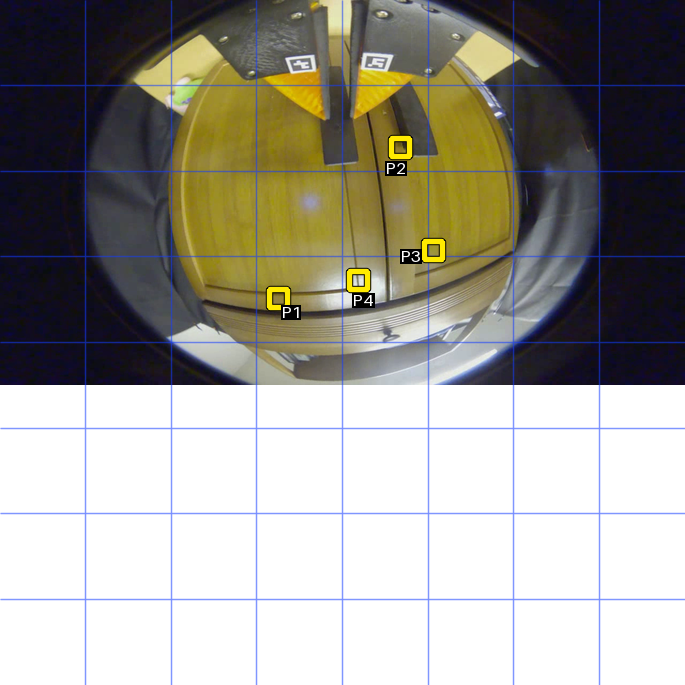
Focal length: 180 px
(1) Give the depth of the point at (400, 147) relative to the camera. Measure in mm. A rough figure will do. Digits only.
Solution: 187
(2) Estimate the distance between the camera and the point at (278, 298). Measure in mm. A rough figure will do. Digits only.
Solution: 163
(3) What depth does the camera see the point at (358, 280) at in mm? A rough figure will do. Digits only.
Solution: 173
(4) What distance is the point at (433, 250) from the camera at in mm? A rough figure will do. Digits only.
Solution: 184
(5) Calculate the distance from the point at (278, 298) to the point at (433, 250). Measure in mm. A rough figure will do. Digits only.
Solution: 210
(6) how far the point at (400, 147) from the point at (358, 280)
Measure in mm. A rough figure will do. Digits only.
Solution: 184
